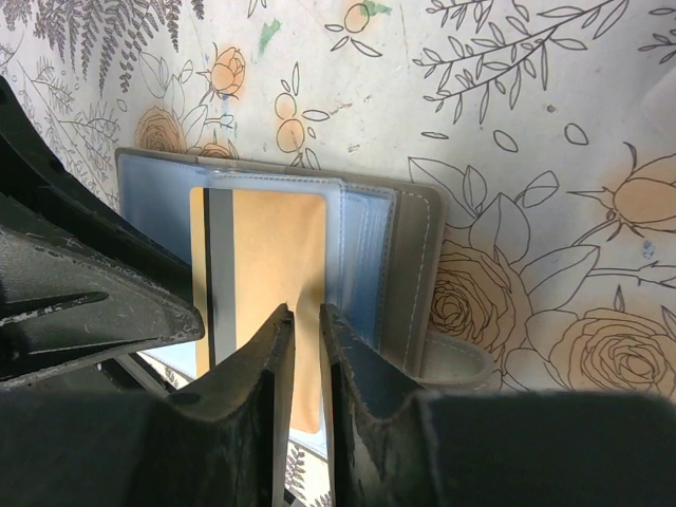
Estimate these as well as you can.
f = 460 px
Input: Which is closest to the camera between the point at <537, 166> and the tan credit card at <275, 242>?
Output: The point at <537, 166>
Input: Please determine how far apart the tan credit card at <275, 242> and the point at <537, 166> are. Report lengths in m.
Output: Roughly 0.082m
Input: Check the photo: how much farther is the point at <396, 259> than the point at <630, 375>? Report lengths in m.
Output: Roughly 0.027m
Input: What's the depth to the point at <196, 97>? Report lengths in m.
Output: Roughly 0.180m
